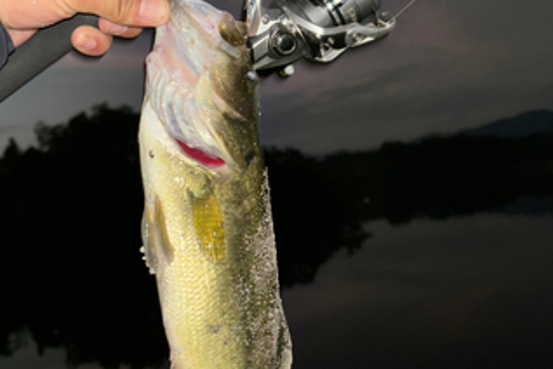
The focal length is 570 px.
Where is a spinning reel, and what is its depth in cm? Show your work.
Position in the image: (310, 7)
Opposite edges: (246, 0), (393, 20)
Size in the image = √((393 − 246)² + (20 − 0)²) = 148 px
Physical size ≈ 10.5 cm
Depth = focal length × physical size ÷ size in the image = 570 × 10.5 ÷ 148 = 40.4 cm
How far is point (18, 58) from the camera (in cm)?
36.9
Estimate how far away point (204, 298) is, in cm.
39.7
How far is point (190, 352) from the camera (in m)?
0.40
